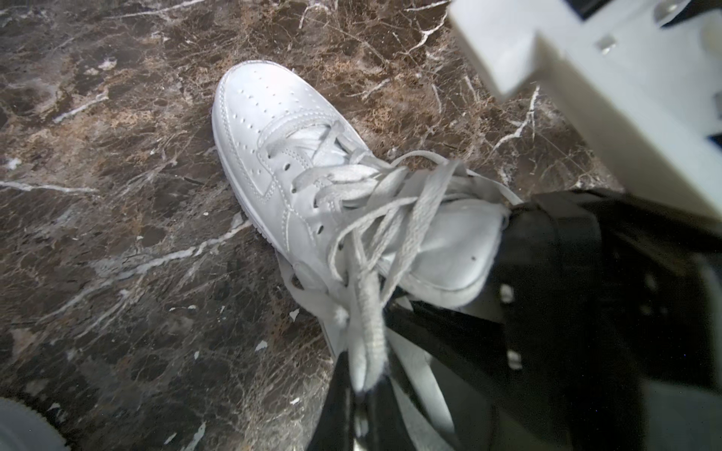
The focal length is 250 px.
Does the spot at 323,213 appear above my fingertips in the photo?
Yes.

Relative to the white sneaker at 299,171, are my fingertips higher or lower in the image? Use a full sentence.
The fingertips are lower in the image.

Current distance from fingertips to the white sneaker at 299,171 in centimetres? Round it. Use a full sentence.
The white sneaker at 299,171 is located 10 cm from the end effector's fingertips.

